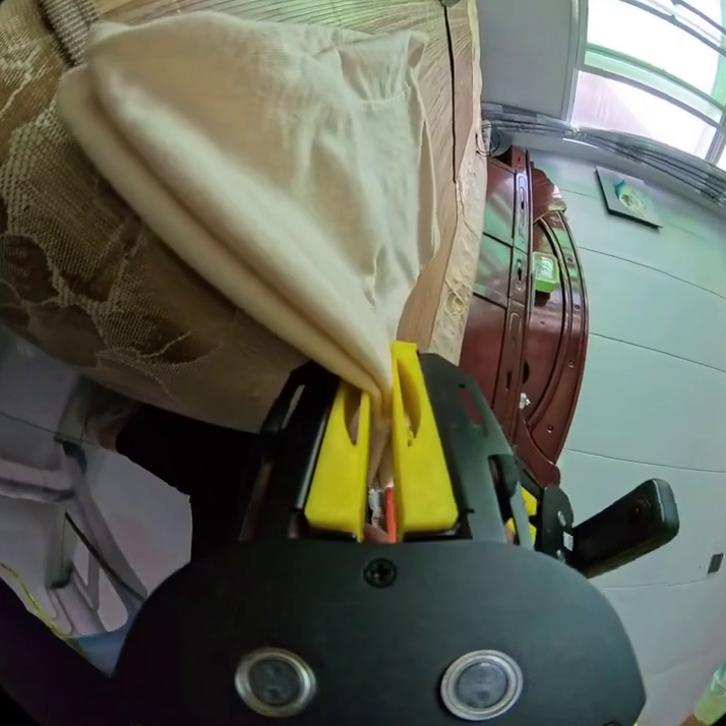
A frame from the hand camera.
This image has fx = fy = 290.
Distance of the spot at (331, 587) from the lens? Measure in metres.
Depth: 0.046 metres.
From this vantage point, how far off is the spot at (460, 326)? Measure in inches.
That's 49.9 inches.
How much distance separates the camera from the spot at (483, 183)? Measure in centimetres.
Its depth is about 165.3 centimetres.
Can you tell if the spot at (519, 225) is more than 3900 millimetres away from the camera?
nope
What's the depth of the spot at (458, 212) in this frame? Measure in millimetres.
Roughly 1248 millimetres.
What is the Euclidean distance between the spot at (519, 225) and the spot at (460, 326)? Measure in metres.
About 1.107 metres, straight-line.
